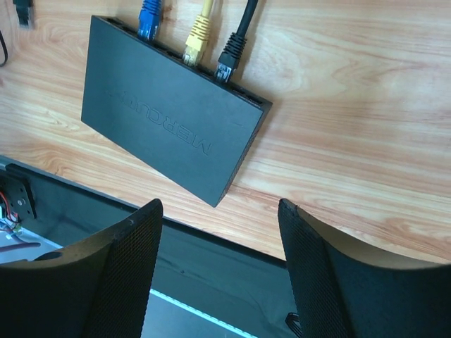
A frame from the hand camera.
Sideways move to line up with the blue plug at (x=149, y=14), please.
The lateral offset of the blue plug at (x=149, y=14) from the gripper fingertips is 0.053 m to the left.
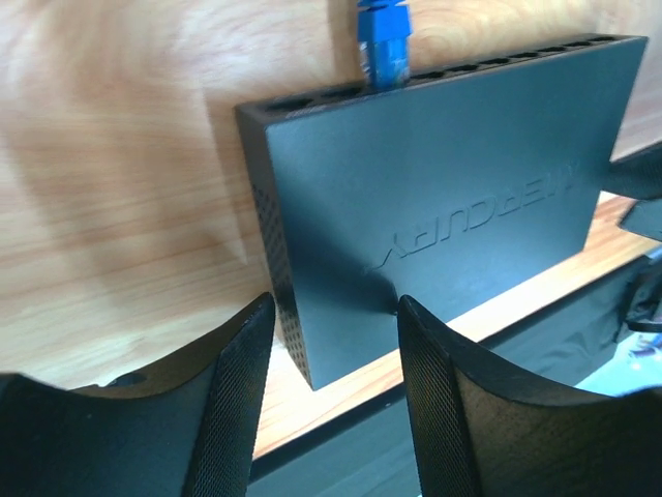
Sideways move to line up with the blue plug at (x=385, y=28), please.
The lateral offset of the blue plug at (x=385, y=28) from the gripper fingertips is 0.014 m to the right.
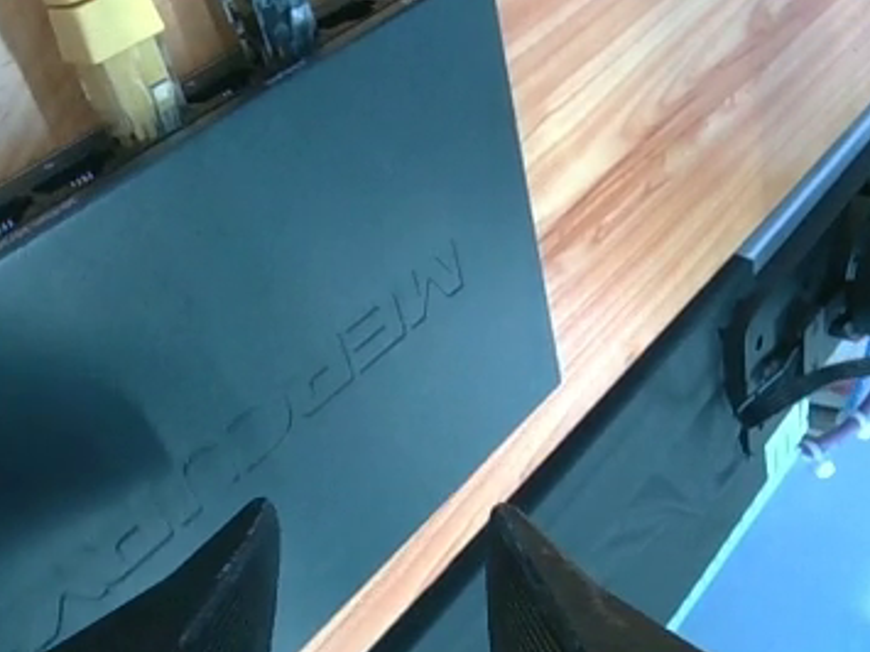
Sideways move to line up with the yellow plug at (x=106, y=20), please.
The lateral offset of the yellow plug at (x=106, y=20) from the gripper fingertips is 0.038 m to the left.
